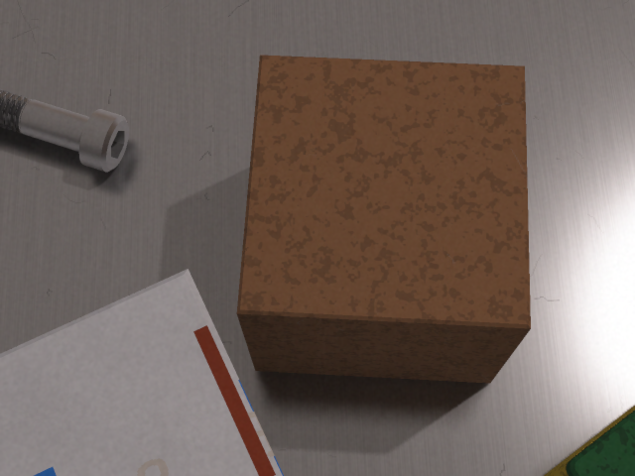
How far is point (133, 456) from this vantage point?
11.2cm

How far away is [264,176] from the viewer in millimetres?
240

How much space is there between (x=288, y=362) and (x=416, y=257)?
60 millimetres

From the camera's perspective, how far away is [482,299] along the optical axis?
0.748ft

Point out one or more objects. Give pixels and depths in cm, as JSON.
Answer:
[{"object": "box", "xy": [386, 219], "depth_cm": 23.6}]

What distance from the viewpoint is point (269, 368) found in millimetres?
281

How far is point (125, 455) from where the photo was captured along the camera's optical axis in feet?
0.369

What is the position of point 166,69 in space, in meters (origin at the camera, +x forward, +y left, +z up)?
(0.323, 0.051, 0.057)

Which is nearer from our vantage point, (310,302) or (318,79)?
(310,302)

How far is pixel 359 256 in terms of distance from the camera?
0.232 meters

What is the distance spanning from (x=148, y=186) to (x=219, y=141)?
28 mm

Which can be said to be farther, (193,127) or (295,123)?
(193,127)

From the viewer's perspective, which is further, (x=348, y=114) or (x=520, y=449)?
(x=520, y=449)

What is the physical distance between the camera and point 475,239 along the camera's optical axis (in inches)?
9.19

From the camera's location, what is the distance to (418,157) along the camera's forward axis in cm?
24.1

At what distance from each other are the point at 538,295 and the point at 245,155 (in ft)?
0.338

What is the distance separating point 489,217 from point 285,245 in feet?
0.166

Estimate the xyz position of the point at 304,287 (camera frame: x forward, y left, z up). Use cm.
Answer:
(23.0, 0.3, -1.2)
